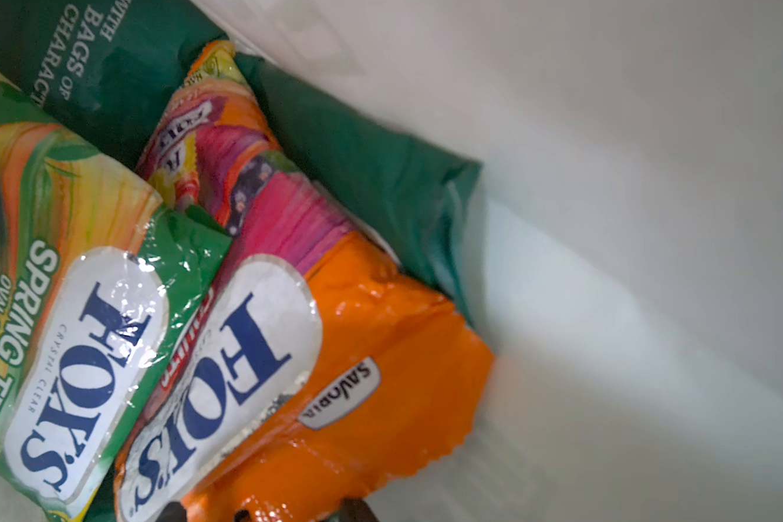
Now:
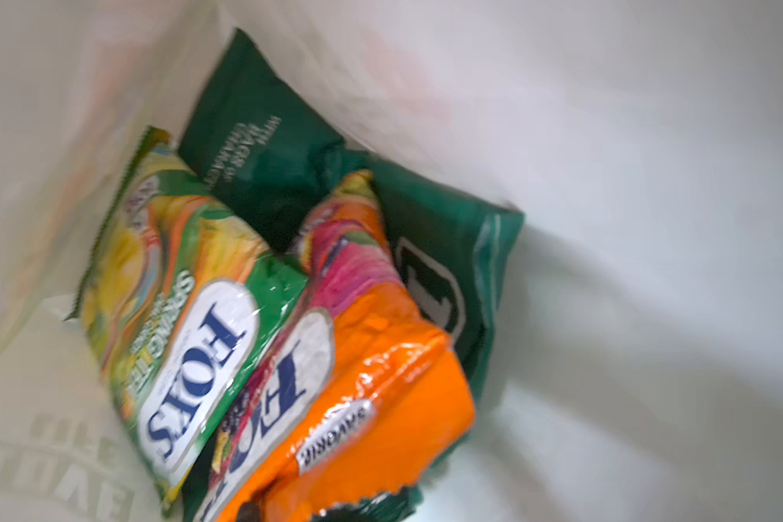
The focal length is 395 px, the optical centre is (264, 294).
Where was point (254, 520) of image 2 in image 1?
on the gripper
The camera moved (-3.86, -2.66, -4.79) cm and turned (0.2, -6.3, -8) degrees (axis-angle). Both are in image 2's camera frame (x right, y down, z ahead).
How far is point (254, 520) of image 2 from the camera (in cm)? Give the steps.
Same point in image 1: it moves with the camera, so can't triangulate
Depth by eye ~ 8.5 cm
